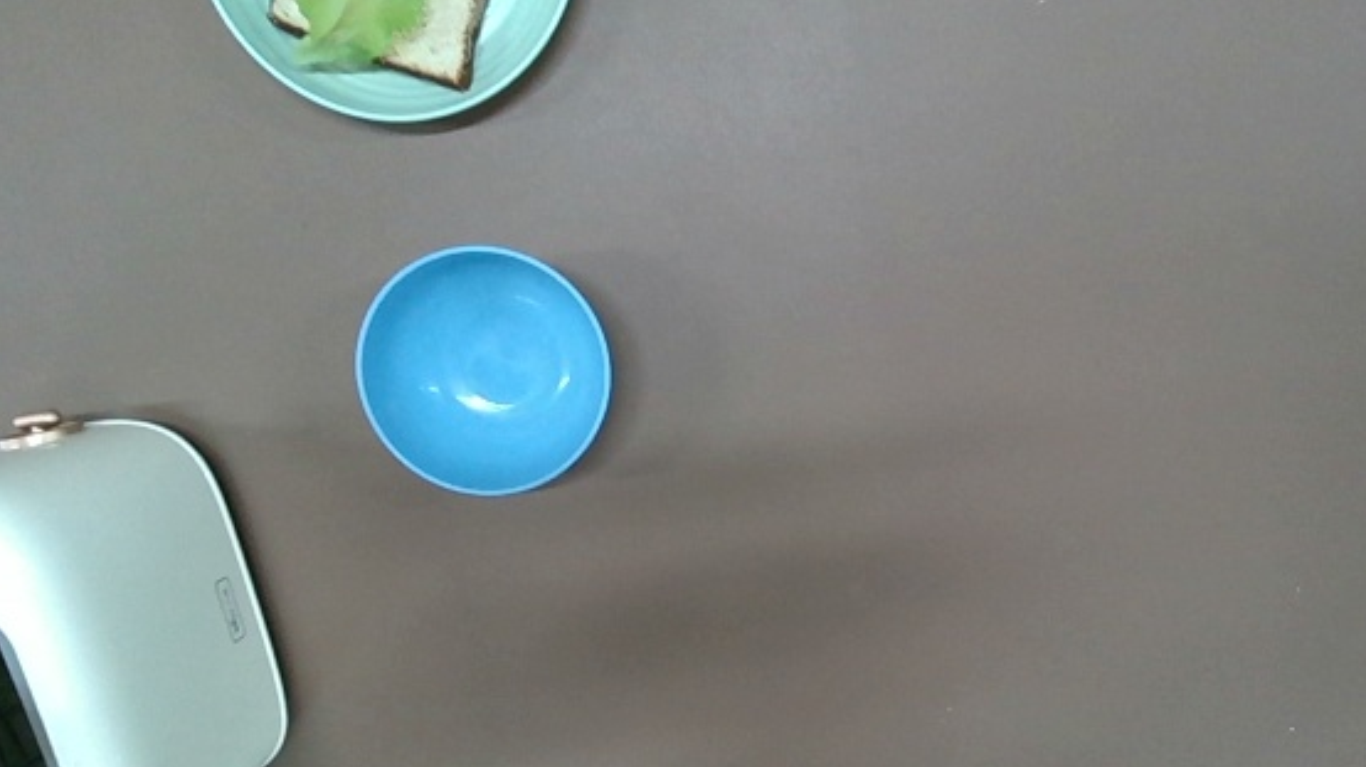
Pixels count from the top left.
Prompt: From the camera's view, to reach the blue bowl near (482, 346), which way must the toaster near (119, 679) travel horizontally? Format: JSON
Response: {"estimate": "right"}

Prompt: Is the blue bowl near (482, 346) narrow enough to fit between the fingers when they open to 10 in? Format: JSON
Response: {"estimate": true}

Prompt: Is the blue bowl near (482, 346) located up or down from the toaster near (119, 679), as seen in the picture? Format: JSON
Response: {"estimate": "up"}

